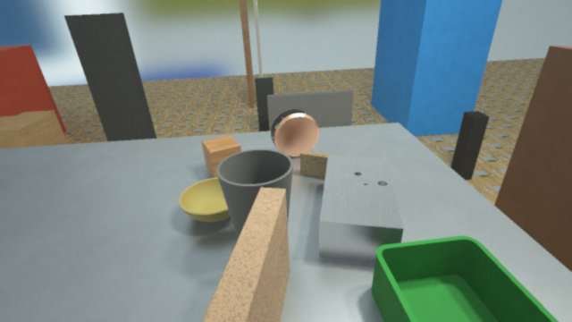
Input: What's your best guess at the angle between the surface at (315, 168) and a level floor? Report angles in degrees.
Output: 90°
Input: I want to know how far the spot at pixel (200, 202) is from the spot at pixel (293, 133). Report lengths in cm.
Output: 20.1 centimeters
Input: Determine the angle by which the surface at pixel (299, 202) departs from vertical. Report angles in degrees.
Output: 90°
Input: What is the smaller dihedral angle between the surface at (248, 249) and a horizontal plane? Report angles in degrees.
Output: 0°
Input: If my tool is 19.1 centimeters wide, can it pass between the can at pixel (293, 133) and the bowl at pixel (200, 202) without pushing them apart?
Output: no
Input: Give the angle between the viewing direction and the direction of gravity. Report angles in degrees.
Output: 62°
